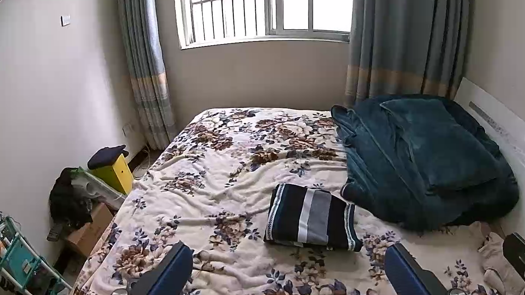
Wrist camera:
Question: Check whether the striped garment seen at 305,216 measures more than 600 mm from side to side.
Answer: No

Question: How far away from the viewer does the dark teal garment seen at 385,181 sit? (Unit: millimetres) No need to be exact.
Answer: 975 mm

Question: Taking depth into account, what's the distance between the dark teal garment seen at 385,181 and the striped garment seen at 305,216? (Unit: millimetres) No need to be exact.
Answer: 409 mm

